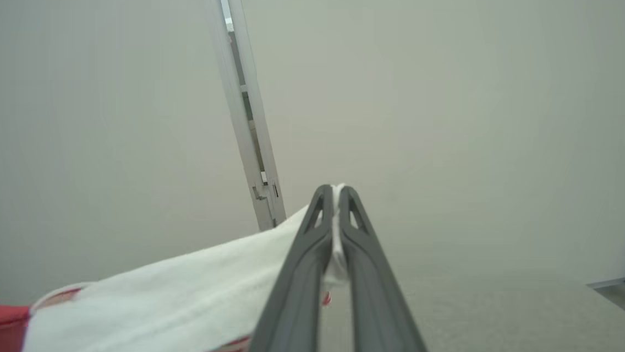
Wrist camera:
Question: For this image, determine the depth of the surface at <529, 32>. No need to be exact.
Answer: Roughly 57 centimeters.

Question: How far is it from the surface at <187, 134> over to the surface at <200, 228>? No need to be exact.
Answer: Roughly 26 centimeters.

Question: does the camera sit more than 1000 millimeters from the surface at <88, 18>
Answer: No.

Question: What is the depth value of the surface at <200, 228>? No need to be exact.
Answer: Roughly 76 centimeters.

